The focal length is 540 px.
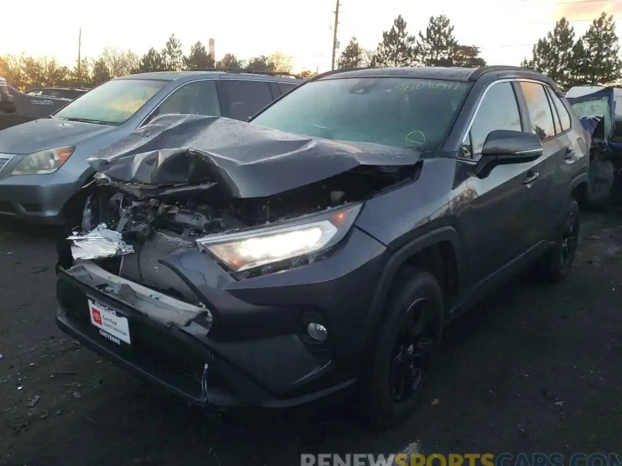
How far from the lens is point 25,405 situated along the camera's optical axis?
2884 mm

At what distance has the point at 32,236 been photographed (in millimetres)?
5898

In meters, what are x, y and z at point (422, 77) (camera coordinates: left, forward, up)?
(-0.75, 3.68, 1.06)

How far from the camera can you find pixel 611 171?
839cm

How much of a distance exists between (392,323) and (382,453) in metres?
0.67

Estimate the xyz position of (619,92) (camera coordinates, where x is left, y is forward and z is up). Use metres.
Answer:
(-6.09, 10.71, 2.77)

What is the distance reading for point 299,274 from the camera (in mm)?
2100

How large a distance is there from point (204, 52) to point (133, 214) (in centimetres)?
4165

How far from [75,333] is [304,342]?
1.29m

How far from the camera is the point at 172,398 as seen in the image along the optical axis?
2302mm

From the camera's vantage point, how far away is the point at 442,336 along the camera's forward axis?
3.84 metres

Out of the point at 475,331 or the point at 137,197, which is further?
the point at 475,331

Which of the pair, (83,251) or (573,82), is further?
(573,82)

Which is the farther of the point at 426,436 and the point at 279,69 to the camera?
the point at 279,69

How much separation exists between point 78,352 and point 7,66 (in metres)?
44.2

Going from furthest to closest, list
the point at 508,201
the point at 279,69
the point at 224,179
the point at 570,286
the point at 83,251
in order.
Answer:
1. the point at 279,69
2. the point at 570,286
3. the point at 508,201
4. the point at 83,251
5. the point at 224,179

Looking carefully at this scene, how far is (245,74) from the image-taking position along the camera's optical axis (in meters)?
7.07

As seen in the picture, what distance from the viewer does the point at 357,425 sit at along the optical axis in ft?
8.94

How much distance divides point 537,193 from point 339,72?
1.76 metres

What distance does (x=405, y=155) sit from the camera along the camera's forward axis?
2761 millimetres

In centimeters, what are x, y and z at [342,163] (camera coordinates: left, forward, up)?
(-14, 240, 31)

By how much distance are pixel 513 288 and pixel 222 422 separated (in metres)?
3.41

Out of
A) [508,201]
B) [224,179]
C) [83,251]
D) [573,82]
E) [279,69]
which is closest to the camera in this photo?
[224,179]
